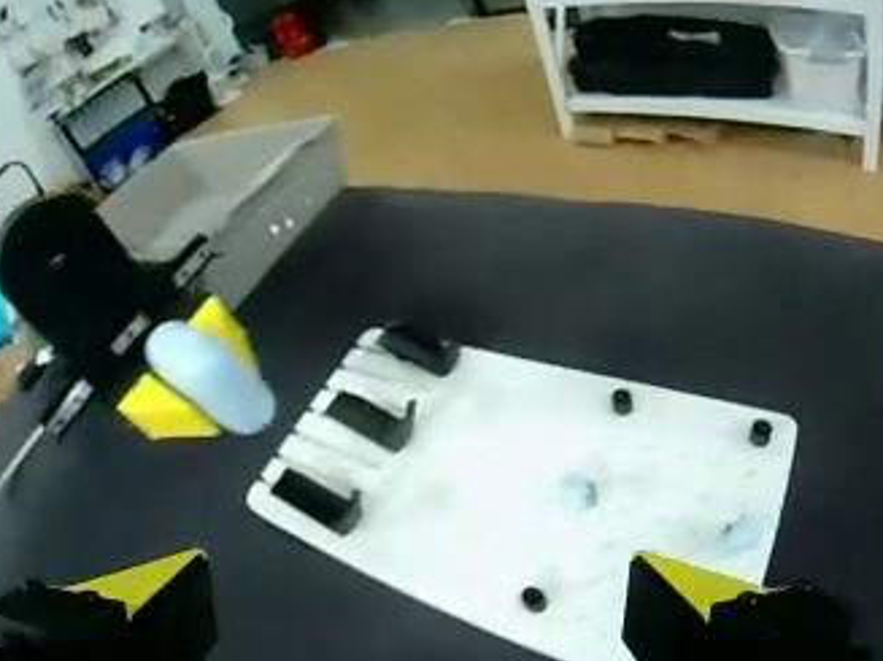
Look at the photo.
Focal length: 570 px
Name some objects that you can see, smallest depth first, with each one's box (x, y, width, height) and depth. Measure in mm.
1. white storage bin: [770, 13, 94, 100]; 1282 mm
2. white metal shelf: [567, 92, 300, 46]; 1624 mm
3. black fabric bag: [570, 16, 210, 81]; 1691 mm

